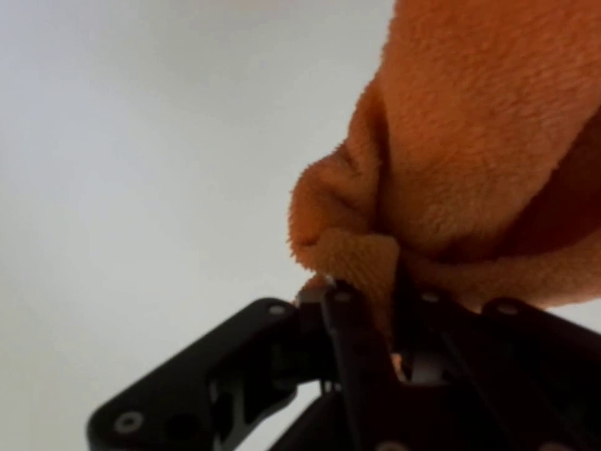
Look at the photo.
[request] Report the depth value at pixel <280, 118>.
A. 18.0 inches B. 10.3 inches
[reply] A
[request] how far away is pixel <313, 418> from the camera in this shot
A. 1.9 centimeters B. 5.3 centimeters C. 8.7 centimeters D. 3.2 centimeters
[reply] C
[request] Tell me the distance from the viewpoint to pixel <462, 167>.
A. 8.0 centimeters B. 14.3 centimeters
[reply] B
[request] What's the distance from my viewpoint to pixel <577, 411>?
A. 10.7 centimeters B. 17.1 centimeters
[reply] A
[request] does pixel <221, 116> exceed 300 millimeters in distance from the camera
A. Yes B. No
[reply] A
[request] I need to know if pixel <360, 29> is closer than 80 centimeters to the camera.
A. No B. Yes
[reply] B
